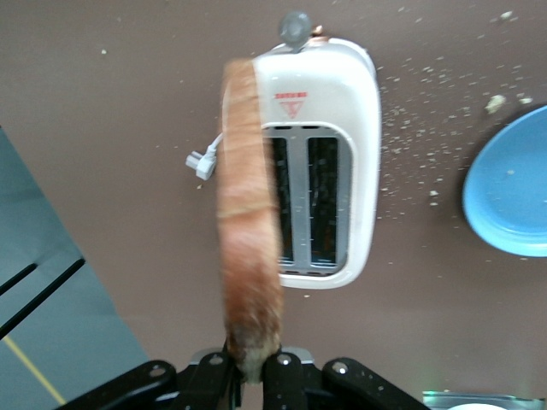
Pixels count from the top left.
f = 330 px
**Question:** Could you tell me how far apart pixel (115, 244) and the toaster at (319, 162) really are? A rough figure will do. Tell me briefly.
**Answer:** 45 centimetres or so.

**Question:** Could you tell me how far apart pixel (330, 102) and pixel (264, 149) really are? A rough figure will do. Tell me briefly.
**Answer:** 14 centimetres or so.

**Question:** Could you tell me how far apart pixel (195, 192) and pixel (448, 68) really are? A rough figure will do. Tell me briefly.
**Answer:** 36 centimetres or so.

**Question:** Could you tell me how far apart pixel (514, 311) and pixel (361, 188) really are? A rough figure will do. Tell me briefly.
**Answer:** 41 centimetres or so.

**Question:** For pixel (361, 188) and pixel (514, 311), which is farther from the camera? Tell me briefly.
**Answer:** Pixel (514, 311) is farther.

**Question:** The toaster at (319, 162) — depth? A rough figure will do. Tell me briefly.
**Answer:** That's 28 centimetres.

**Question:** Which is nearer to us in this shot, pixel (264, 149) or pixel (195, 192)? Tell me briefly.
**Answer:** I'd say pixel (264, 149).

**Question:** How far does pixel (115, 244) lie from the point of view of this shot? A rough figure will do. Tell me briefly.
**Answer:** 58 centimetres, roughly.

